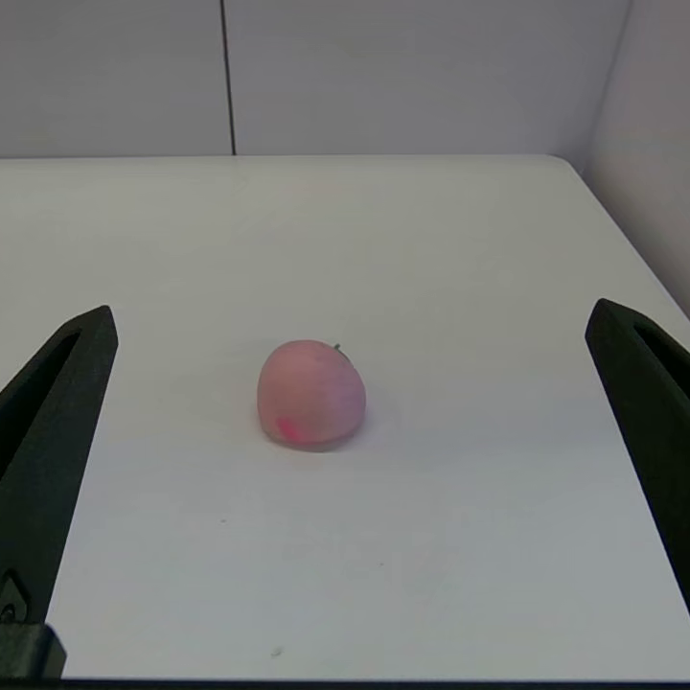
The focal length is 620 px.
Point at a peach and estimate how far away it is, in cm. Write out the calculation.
Position in the image: (310, 393)
Opposite edges: (310, 339), (310, 450)
Apparent span = 450 − 339 = 111 px
True span ≈ 6.3 cm
Distance from the camera = focal length × true span ÷ apparent span = 620 × 6.3 ÷ 111 = 35.2 cm
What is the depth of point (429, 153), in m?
0.681
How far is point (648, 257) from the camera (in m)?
0.541
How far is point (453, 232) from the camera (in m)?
0.549
